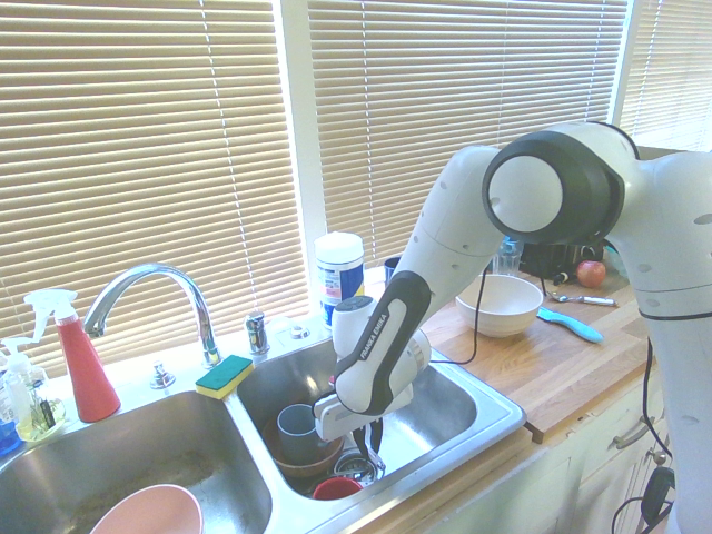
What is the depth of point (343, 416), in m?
0.801
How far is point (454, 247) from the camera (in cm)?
53.9
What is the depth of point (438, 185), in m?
0.538
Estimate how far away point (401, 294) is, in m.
0.562
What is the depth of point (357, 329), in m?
0.732
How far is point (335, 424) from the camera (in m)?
0.794
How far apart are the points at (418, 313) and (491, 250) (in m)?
0.119
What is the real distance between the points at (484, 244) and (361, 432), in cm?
48.4
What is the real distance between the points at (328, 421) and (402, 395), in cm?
15.7
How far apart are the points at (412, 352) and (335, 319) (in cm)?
14.3
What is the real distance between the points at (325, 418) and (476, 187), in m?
0.496
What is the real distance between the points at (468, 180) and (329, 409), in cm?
48.2
